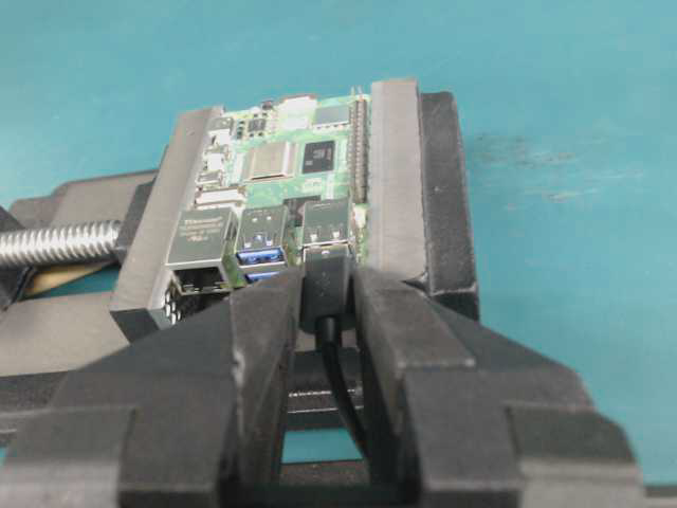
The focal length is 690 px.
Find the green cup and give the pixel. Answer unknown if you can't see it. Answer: unknown
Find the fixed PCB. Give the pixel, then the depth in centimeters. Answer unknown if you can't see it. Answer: (286,174), 22 centimeters
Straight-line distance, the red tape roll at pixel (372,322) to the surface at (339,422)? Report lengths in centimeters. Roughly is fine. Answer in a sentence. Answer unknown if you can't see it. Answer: unknown
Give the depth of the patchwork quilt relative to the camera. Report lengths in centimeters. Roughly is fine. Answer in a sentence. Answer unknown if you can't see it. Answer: unknown
